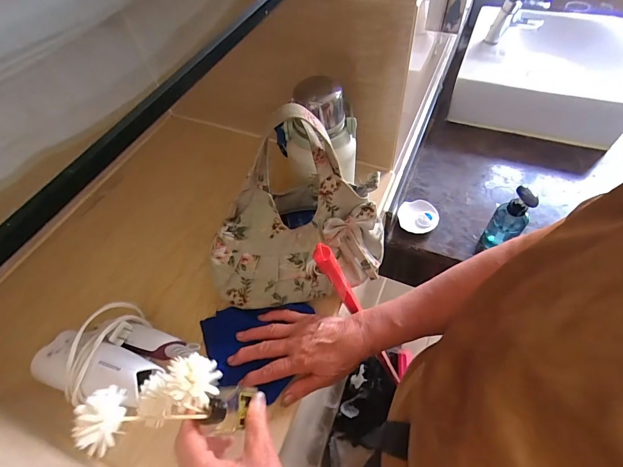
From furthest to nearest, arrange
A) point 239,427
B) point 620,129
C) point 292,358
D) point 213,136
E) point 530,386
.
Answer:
point 620,129 > point 213,136 > point 292,358 > point 239,427 > point 530,386

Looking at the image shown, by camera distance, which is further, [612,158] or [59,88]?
[612,158]

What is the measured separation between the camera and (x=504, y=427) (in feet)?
0.645

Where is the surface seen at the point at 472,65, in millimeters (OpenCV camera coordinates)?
(401, -418, 852)

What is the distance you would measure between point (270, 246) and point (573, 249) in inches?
12.33

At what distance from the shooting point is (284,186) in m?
0.664

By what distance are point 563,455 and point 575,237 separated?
0.144 metres

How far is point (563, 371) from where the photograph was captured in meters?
0.185

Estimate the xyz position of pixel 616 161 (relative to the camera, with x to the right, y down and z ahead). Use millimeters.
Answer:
(688, -162, 772)

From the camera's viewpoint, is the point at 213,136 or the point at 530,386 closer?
the point at 530,386

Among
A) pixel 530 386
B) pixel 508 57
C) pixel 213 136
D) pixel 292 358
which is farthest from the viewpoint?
pixel 508 57

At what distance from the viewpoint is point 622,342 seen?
171mm

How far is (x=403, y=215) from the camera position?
30.43 inches

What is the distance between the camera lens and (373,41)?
46.0cm

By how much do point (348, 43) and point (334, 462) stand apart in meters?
1.106

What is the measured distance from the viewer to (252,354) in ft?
1.418

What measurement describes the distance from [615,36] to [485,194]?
0.526 m

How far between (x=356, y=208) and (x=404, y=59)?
20.9 centimetres

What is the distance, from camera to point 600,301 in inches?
7.62

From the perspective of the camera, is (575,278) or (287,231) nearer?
(575,278)

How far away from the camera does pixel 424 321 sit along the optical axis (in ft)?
1.327

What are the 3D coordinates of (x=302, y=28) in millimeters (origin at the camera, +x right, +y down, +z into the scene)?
(-12, -278, 464)

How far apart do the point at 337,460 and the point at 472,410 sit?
0.993 meters
